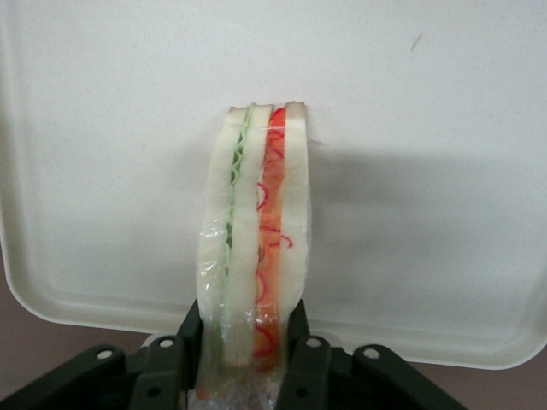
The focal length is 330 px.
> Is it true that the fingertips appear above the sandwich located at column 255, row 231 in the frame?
No.
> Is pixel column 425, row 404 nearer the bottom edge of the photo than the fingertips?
Yes.
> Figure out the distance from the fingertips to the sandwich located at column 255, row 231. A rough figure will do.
5 cm.
